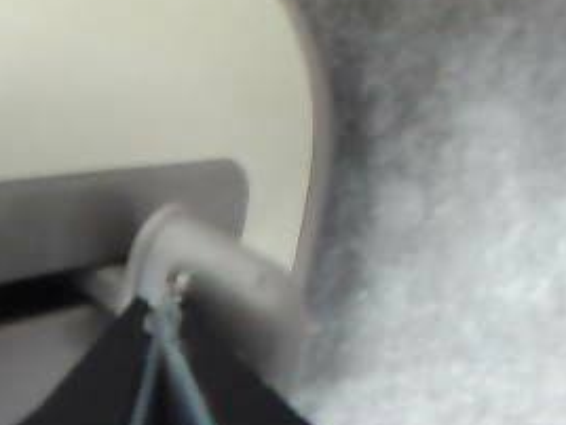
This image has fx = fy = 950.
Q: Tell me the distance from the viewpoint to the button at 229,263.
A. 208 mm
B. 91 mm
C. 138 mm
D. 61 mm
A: C
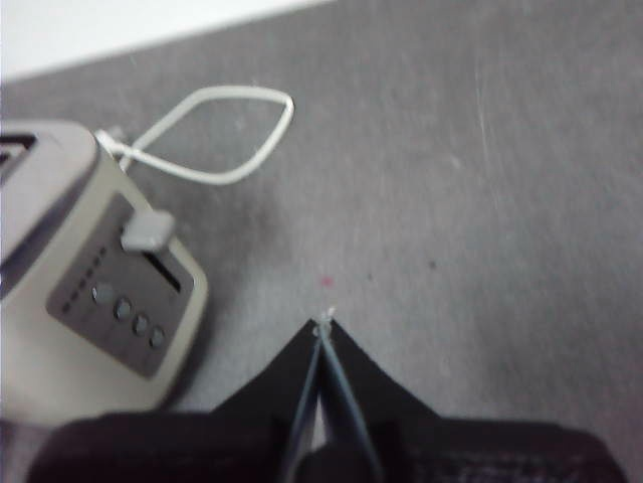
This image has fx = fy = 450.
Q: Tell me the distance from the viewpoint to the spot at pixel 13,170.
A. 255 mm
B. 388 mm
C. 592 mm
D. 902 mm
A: A
